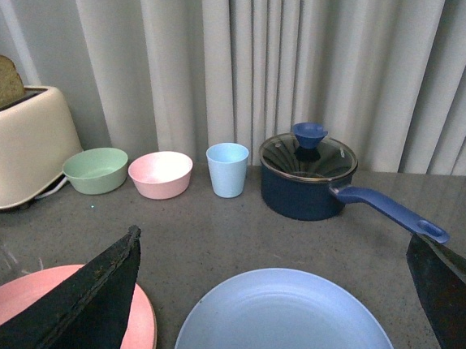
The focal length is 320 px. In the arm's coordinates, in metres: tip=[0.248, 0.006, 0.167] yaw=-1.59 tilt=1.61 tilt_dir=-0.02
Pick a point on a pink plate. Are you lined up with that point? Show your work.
Pink plate: at (10, 299)
Spot straight below the gripper: below the image
Gap right in the image ≈ -0.290 m
Gap up in the image ≈ 0.183 m
Image right, in the arm's axes = (cos(yaw), sin(yaw)) = (cos(-1.59), sin(-1.59)) = (-0.019, -1.000)
Image up, in the arm's axes = (-sin(yaw), cos(yaw)) = (1.000, -0.019)
Move = gap right × image right + gap up × image up = -0.290 × (-0.019, -1.000) + 0.183 × (1.000, -0.019) = (0.189, 0.287) m
Target = tip + move = (0.248, 0.006) + (0.189, 0.287) = (0.437, 0.293) m
Distance to move = √(0.189² + 0.287²) = 0.344 m
Lined up (within 0.02 m)? 0.344 ≥ 0.02, so no
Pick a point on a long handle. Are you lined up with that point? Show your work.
Long handle: at (351, 194)
Spot straight below the gripper: below the image
Gap right in the image ≈ 0.144 m
Gap up in the image ≈ 0.325 m
Image right, in the arm's axes = (cos(yaw), sin(yaw)) = (cos(-1.59), sin(-1.59)) = (-0.019, -1.000)
Image up, in the arm's axes = (-sin(yaw), cos(yaw)) = (1.000, -0.019)
Move = gap right × image right + gap up × image up = 0.144 × (-0.019, -1.000) + 0.325 × (1.000, -0.019) = (0.322, -0.150) m
Target = tip + move = (0.248, 0.006) + (0.322, -0.150) = (0.570, -0.144) m
Distance to move = √(0.322² + (-0.150)²) = 0.355 m
Lined up (within 0.02 m)? 0.355 ≥ 0.02, so no
